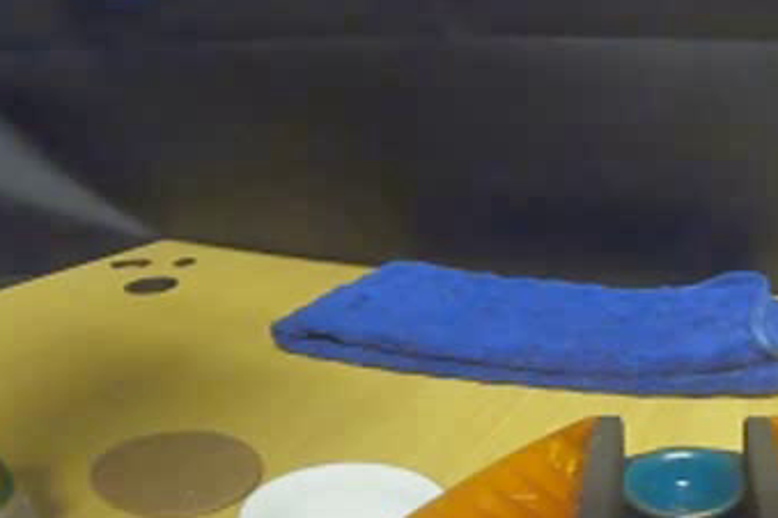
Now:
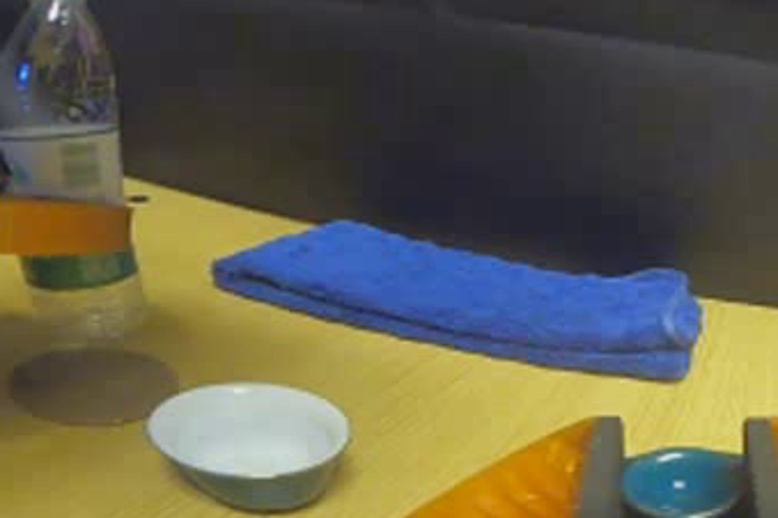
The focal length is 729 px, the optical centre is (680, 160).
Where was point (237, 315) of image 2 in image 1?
[307, 378]
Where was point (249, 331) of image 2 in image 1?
[322, 394]
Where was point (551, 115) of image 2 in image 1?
[592, 129]
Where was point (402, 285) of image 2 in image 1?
[467, 331]
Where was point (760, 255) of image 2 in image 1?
out of view
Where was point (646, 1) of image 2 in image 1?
out of view
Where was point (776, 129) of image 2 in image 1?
out of view
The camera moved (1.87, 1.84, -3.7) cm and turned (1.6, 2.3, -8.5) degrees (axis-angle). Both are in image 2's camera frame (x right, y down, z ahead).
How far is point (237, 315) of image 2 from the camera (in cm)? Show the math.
Same point in image 1: (307, 378)
Lens distortion: too large to triangulate
Depth ≈ 43.3 cm
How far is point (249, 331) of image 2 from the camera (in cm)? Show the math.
Same point in image 1: (322, 394)
Lens distortion: too large to triangulate
Depth ≈ 41.2 cm
